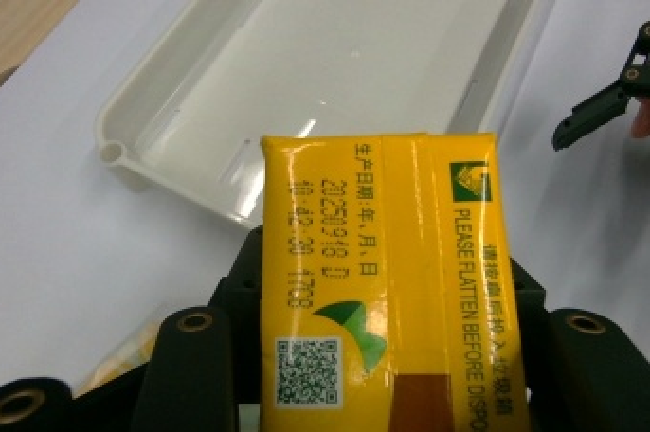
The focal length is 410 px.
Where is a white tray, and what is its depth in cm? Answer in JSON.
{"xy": [262, 67], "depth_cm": 30.5}
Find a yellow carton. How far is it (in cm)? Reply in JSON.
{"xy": [351, 288], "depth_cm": 6.5}
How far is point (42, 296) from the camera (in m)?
0.238
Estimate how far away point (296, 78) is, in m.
0.301
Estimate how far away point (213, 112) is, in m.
0.290
